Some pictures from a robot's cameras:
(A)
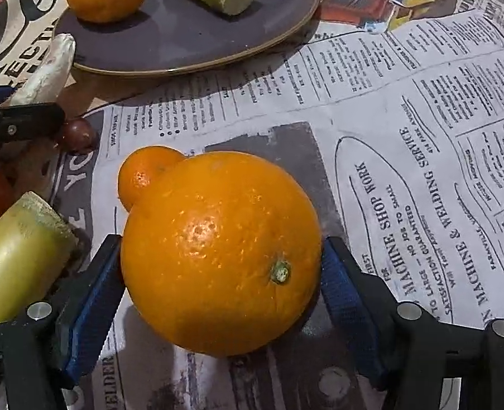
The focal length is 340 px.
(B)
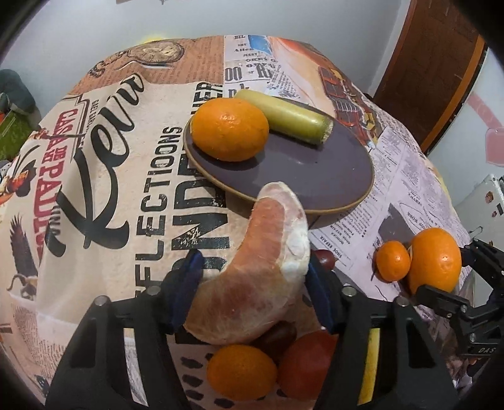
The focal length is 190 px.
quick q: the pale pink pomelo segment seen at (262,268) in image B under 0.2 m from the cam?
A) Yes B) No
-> A) Yes
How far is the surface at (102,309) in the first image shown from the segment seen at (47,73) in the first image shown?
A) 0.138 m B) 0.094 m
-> A) 0.138 m
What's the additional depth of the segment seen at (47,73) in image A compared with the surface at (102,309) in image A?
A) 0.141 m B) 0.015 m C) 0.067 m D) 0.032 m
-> C) 0.067 m
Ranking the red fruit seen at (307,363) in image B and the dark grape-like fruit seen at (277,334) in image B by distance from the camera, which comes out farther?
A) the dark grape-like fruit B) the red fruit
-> A) the dark grape-like fruit
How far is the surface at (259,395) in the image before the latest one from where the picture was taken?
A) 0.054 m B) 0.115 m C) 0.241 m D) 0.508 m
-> B) 0.115 m
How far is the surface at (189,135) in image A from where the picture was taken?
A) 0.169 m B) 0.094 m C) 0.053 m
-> A) 0.169 m
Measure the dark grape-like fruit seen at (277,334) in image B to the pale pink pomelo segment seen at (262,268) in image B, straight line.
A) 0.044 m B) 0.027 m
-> A) 0.044 m
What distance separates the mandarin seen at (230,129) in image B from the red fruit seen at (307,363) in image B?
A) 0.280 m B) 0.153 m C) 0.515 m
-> B) 0.153 m
